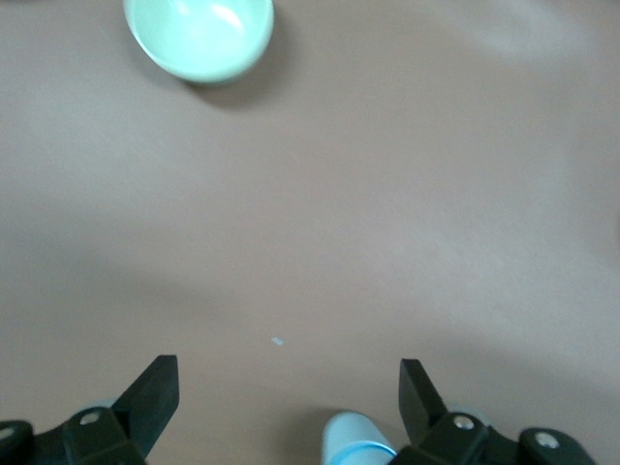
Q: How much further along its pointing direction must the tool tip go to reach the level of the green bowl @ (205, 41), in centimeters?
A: 25.7 centimeters
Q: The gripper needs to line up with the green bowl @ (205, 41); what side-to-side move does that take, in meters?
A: Left by 0.105 meters
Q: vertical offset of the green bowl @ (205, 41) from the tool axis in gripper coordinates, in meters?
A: Up by 0.250 meters
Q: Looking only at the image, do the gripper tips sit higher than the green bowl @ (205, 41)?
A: No
